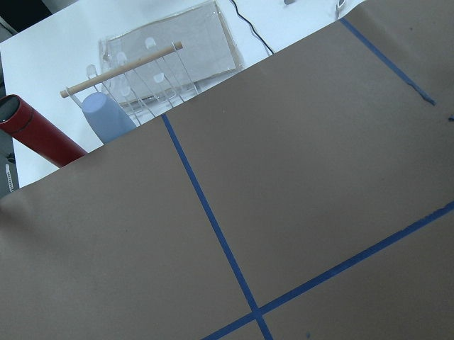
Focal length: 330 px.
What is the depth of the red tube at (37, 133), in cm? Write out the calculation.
Actual size ≈ 6.2 cm
Edges: (27, 146), (48, 120)
Apparent size = sqrt((48 - 27)^2 + (146 - 120)^2) = 33 px
Distance = focal length * actual size / apparent size = 330 * 6.2 / 33 = 62.0 cm
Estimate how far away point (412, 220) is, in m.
0.47
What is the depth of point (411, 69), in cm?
57.0
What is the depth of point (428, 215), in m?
0.46
